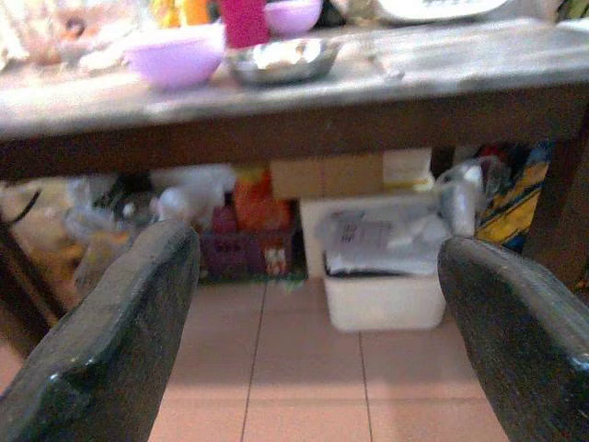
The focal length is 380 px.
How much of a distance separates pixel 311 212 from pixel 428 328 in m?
0.452

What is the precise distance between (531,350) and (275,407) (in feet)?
3.027

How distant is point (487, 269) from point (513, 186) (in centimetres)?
89.9

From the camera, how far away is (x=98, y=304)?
0.063 meters

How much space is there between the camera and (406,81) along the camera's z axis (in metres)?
0.418

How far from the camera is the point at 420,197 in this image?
39.85 inches

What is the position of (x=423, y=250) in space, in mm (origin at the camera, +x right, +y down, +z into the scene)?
(300, 74, 874)

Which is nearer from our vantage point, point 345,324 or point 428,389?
point 428,389

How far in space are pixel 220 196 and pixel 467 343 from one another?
1176 millimetres

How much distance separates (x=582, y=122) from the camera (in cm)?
45.3

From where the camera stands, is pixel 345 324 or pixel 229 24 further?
pixel 345 324

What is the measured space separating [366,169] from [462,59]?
0.557m

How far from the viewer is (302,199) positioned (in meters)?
1.062

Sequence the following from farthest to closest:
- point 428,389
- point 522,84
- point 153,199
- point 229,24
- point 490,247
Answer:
1. point 153,199
2. point 428,389
3. point 229,24
4. point 522,84
5. point 490,247

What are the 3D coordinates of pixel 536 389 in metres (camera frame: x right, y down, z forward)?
(0.042, 0.030, 0.065)

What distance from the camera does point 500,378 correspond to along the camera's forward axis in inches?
2.97

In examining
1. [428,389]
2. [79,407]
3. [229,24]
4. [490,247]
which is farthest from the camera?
[428,389]

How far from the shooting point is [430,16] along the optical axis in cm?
71.7

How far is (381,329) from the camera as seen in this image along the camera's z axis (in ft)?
3.346

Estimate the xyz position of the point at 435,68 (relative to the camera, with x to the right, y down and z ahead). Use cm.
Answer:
(17.0, -18.5, 45.1)

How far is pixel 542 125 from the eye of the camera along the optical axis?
458 mm

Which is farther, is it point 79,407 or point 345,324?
point 345,324

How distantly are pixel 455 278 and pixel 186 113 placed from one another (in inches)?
16.60
